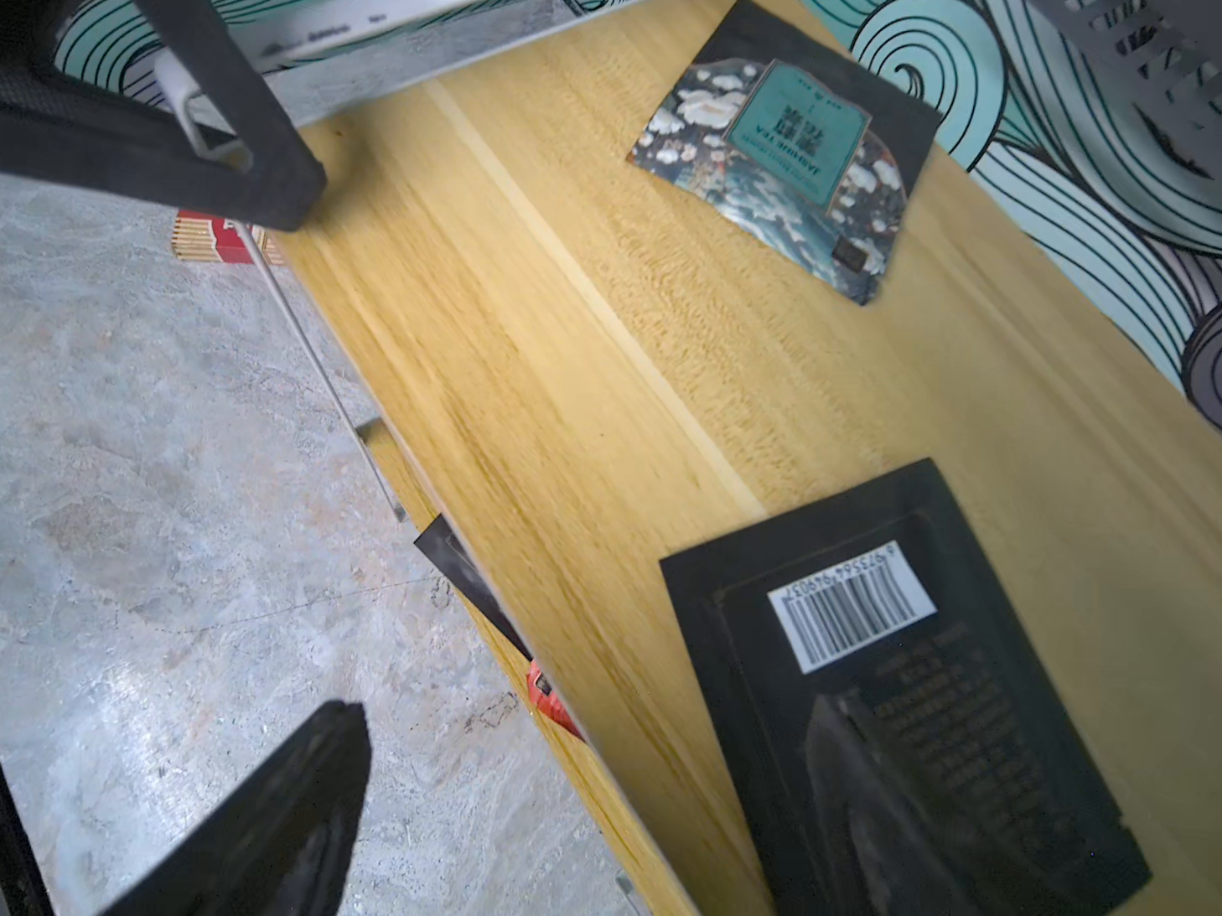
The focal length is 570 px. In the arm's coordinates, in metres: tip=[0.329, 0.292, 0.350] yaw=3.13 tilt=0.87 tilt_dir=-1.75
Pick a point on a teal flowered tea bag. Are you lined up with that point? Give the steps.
Teal flowered tea bag: at (784, 163)
Going straight down, the gripper lands at: (568, 720)
Error right in the picture ≈ 0.062 m
Error up in the picture ≈ 0.136 m
Picture right, in the arm's axes = (cos(yaw), sin(yaw)) = (cos(3.13), sin(3.13)) = (-1.000, 0.012)
Picture up, in the arm's axes = (-sin(yaw), cos(yaw)) = (-0.012, -1.000)
Move = error right × picture right + error up × picture up = 0.062 × (-1.000, 0.012) + 0.136 × (-0.012, -1.000) = (-0.064, -0.135) m
Target = tip + move = (0.329, 0.292) + (-0.064, -0.135) = (0.265, 0.157) m
Length of the move = √((-0.064)² + (-0.135)²) = 0.149 m
Lined up (within 0.02 m)? 0.149 ≥ 0.02, so no
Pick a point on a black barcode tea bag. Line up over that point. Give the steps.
Black barcode tea bag: at (893, 649)
Going straight down, the gripper lands at: (568, 720)
Error right in the picture ≈ 0.070 m
Error up in the picture ≈ 0.012 m
Picture right, in the arm's axes = (cos(yaw), sin(yaw)) = (cos(3.13), sin(3.13)) = (-1.000, 0.012)
Picture up, in the arm's axes = (-sin(yaw), cos(yaw)) = (-0.012, -1.000)
Move = error right × picture right + error up × picture up = 0.070 × (-1.000, 0.012) + 0.012 × (-0.012, -1.000) = (-0.070, -0.011) m
Target = tip + move = (0.329, 0.292) + (-0.070, -0.011) = (0.259, 0.281) m
Length of the move = √((-0.070)² + (-0.011)²) = 0.071 m
Lined up already (within 0.02 m)? 0.071 ≥ 0.02, so no
